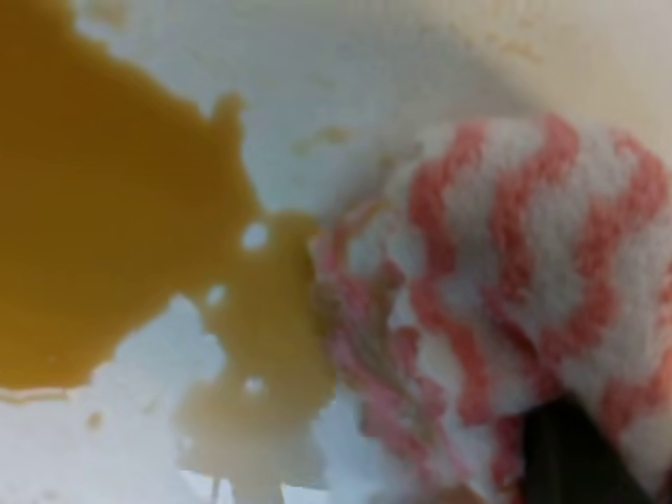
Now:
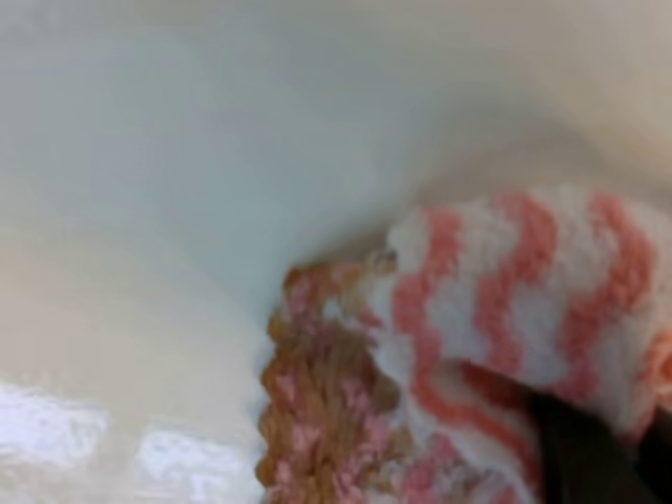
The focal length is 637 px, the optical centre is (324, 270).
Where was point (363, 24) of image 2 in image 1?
out of view
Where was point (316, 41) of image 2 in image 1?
out of view
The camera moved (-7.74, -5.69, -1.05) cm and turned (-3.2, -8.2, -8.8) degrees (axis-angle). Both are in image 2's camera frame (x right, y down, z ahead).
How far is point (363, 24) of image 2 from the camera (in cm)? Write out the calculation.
Match in image 1: out of view, so can't triangulate
Estimated depth ~ 10.1 cm
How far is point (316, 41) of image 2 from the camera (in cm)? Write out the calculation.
Match in image 1: out of view, so can't triangulate
Estimated depth ~ 10.2 cm
